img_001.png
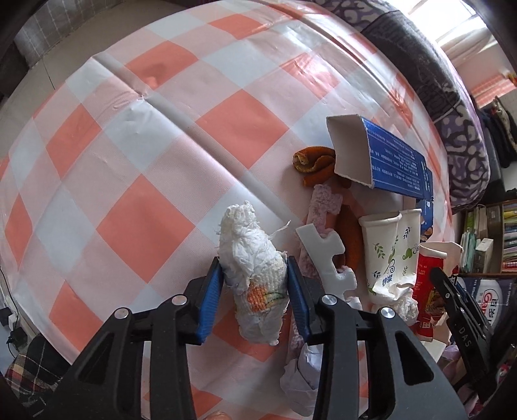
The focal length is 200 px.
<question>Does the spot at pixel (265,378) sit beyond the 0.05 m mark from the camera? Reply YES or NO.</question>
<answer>YES</answer>
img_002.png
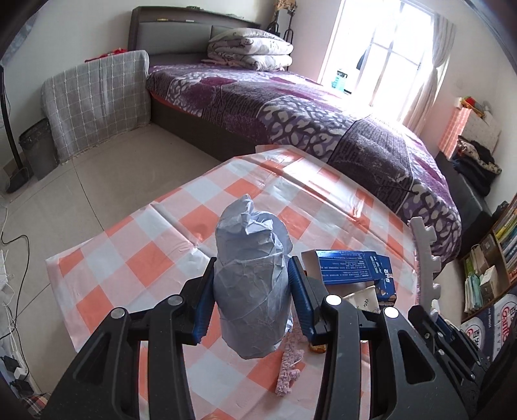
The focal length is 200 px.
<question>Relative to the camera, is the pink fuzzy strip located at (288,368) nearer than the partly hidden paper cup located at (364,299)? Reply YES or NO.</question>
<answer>YES</answer>
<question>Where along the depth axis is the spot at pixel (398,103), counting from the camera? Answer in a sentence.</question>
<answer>The range from the camera to the spot at pixel (398,103) is 1.672 m.</answer>
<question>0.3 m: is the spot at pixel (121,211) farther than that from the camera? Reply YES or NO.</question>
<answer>YES</answer>
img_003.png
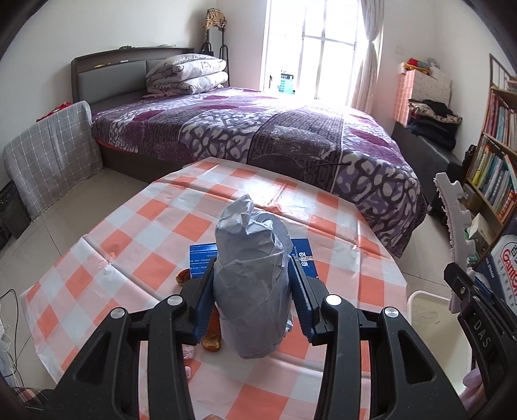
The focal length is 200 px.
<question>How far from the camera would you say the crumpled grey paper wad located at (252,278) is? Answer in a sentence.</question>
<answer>Seen from the camera, the crumpled grey paper wad located at (252,278) lies at a depth of 0.086 m.</answer>
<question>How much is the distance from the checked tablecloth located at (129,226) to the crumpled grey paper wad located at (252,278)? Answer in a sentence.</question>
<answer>The actual distance between the checked tablecloth located at (129,226) and the crumpled grey paper wad located at (252,278) is close to 0.359 m.</answer>
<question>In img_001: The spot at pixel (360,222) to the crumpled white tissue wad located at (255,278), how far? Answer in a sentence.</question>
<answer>The distance of the spot at pixel (360,222) from the crumpled white tissue wad located at (255,278) is about 0.091 m.</answer>
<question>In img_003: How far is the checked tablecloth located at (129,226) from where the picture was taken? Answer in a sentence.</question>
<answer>The range from the camera to the checked tablecloth located at (129,226) is 0.344 m.</answer>
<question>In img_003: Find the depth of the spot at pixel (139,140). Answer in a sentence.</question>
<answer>The spot at pixel (139,140) sits 0.744 m from the camera.</answer>
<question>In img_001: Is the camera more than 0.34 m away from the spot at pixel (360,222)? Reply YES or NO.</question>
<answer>NO</answer>
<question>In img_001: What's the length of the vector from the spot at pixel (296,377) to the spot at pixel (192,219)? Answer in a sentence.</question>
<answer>The direct distance between the spot at pixel (296,377) and the spot at pixel (192,219) works out to 0.138 m.</answer>
